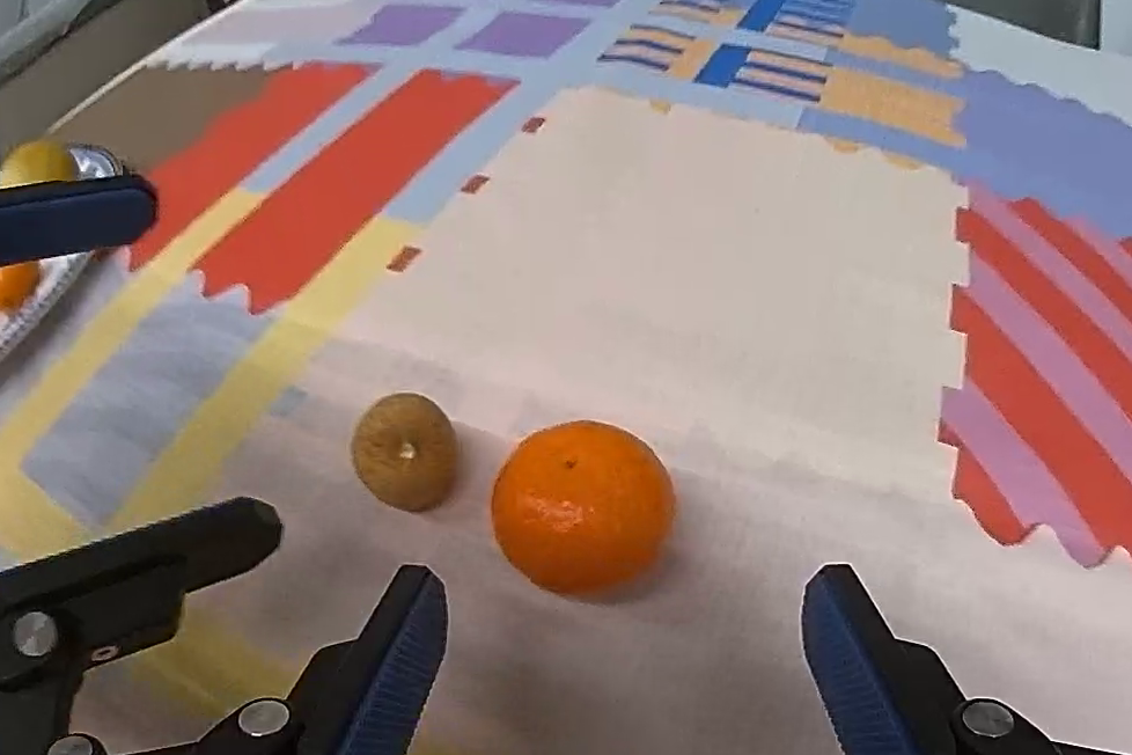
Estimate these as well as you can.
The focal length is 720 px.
Prompt: Which is shorter in length in real life, the small orange at column 585, row 505 or the brown fruit at column 404, row 447?
Response: The brown fruit

Prompt: Direction check: does moving the small orange at column 585, row 505 to the brown fruit at column 404, row 447 mean going left or right in the image?
Response: Left

